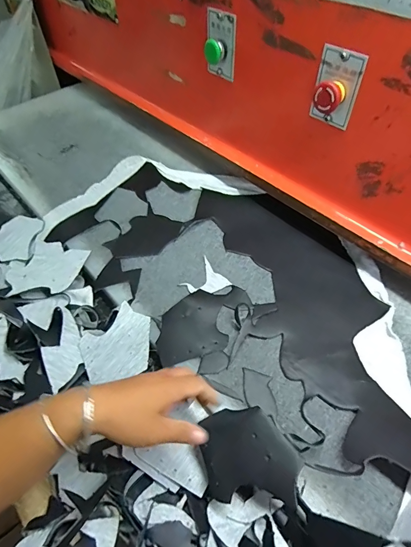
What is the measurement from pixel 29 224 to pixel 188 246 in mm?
321

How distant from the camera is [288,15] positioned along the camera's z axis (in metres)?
0.449

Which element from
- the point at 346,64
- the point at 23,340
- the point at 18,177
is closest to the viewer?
the point at 346,64

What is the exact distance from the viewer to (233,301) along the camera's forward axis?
1.783ft

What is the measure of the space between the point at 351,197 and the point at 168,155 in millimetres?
406

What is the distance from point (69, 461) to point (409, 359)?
0.458 m

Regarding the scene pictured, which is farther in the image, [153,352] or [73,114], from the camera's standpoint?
[73,114]

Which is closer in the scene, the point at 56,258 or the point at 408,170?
the point at 408,170

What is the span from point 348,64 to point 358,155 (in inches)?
4.51

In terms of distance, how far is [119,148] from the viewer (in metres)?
0.827

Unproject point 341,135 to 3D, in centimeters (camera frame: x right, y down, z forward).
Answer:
(18.9, -19.3, 48.9)

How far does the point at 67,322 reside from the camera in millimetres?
497

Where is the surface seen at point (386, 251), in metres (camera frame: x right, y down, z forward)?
(0.265, -0.033, 0.510)

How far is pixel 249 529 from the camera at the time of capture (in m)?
0.371

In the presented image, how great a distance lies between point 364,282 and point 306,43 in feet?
1.146

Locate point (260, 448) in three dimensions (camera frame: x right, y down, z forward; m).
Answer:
(0.062, 0.198, 0.389)

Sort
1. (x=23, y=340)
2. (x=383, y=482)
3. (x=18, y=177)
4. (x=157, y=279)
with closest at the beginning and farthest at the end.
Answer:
1. (x=383, y=482)
2. (x=23, y=340)
3. (x=157, y=279)
4. (x=18, y=177)

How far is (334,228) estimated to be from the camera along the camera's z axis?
560 millimetres

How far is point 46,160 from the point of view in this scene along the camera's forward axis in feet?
2.549

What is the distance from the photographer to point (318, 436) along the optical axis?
16.39 inches

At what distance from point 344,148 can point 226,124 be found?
276mm

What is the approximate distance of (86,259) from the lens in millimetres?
594
